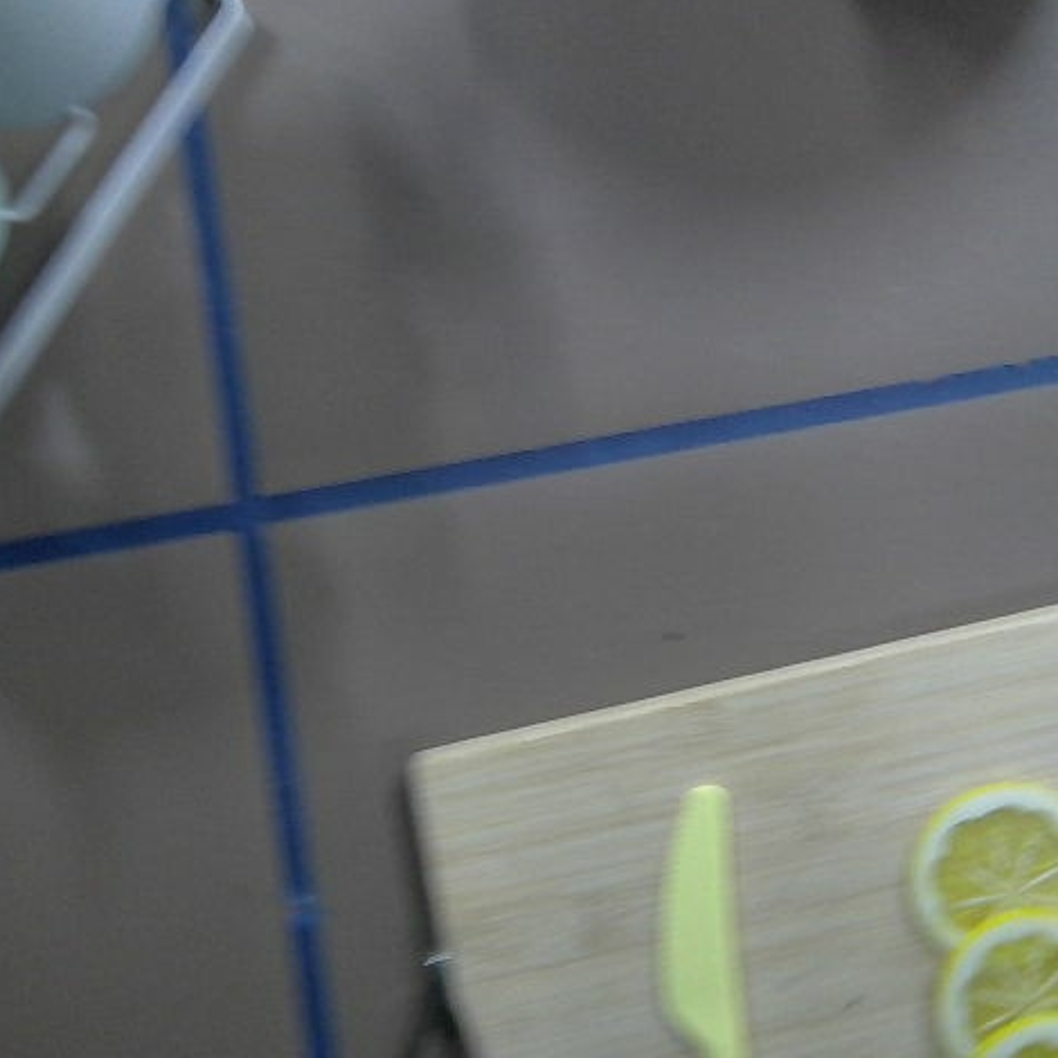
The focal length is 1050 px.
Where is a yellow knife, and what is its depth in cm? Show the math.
Position in the image: (701, 973)
Endpoints: (659, 926), (736, 920)
Size in the image = √((736 - 659)² + (926 - 920)²) = 77 px
True size ≈ 2.4 cm
Distance from the camera = focal length × true size / size in the image = 1050 × 2.4 / 77 = 32.7 cm
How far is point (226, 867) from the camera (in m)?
0.34
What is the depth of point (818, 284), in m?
0.35
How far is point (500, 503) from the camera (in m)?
0.35
